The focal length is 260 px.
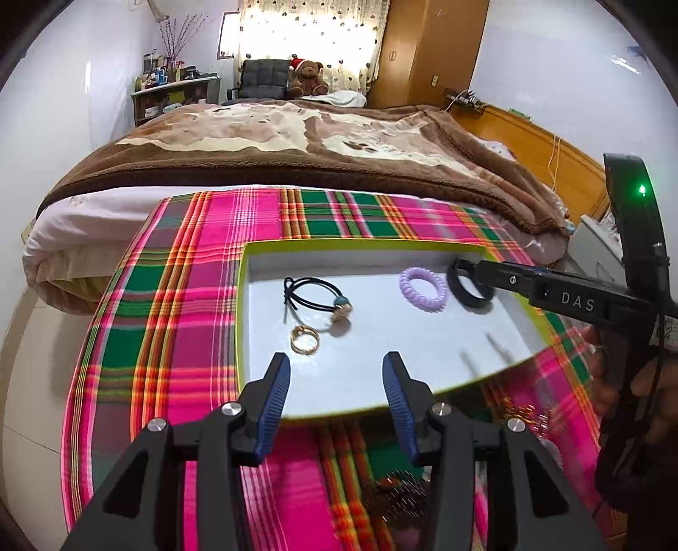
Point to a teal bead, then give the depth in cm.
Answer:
(341, 301), 20.9 cm

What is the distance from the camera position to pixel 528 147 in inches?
40.62

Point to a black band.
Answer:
(468, 288)

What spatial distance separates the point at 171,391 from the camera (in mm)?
145

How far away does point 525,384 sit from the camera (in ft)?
0.630

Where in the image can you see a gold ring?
(304, 340)

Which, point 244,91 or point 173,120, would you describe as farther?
point 244,91

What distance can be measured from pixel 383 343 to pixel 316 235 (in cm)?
14.7

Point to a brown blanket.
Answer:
[297, 144]

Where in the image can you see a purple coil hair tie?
(424, 289)

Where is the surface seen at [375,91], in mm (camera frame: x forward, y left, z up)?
(1910, -381, 1890)

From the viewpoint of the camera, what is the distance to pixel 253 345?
0.603 feet

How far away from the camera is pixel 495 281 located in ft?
0.574

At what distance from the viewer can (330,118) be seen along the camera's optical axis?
118.8 cm

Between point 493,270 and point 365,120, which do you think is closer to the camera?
point 493,270

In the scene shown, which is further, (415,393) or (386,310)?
(386,310)

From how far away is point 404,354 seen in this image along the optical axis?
0.198 m

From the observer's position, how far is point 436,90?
57.02 inches

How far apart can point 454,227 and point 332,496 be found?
378 mm

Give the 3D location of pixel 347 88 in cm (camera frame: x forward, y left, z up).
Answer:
(193.9, -12.3, 194.4)

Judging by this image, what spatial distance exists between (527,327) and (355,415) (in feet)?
0.708

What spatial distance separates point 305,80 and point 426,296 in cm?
245.3
